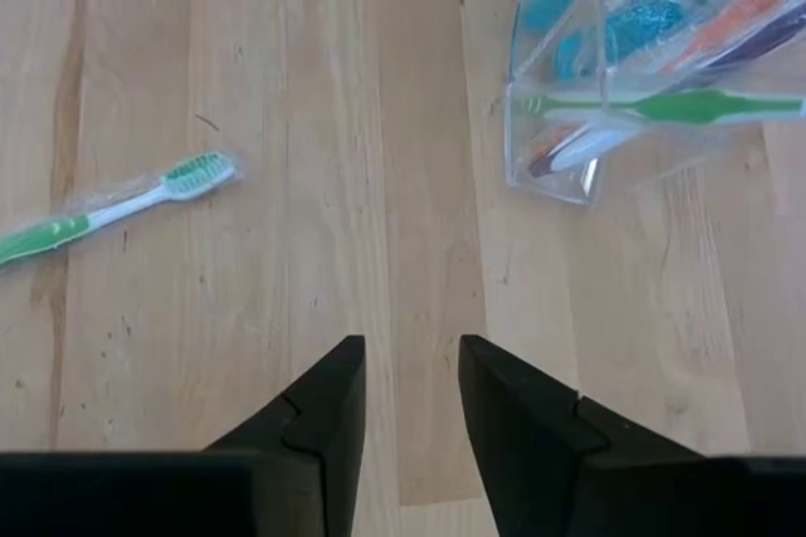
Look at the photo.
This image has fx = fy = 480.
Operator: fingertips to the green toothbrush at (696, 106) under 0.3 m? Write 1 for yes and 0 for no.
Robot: 1
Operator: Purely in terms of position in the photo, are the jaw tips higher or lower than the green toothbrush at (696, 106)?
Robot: lower
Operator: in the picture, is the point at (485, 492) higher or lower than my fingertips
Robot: lower
